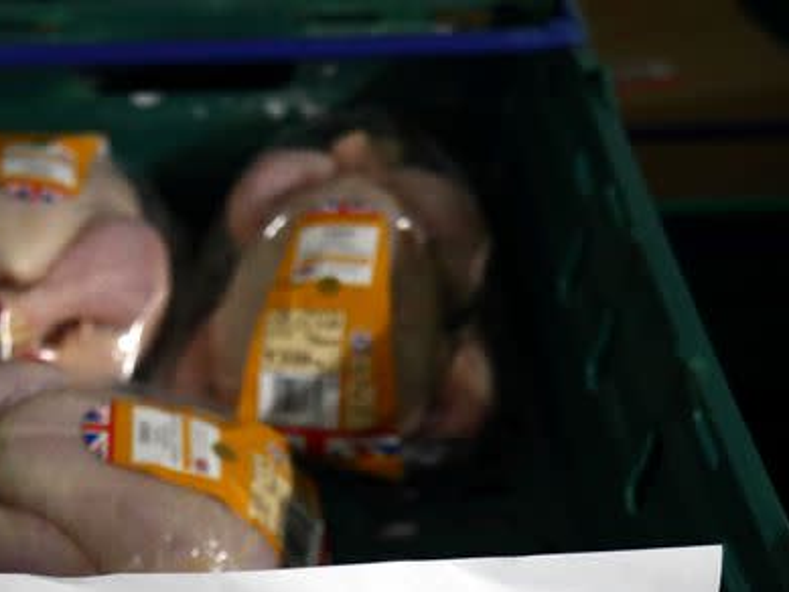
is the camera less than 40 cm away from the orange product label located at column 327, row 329 No
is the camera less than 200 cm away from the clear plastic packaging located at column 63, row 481 Yes
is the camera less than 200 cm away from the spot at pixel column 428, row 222 Yes
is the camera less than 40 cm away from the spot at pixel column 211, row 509 No
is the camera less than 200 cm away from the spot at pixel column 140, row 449 Yes
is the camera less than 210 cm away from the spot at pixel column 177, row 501 Yes
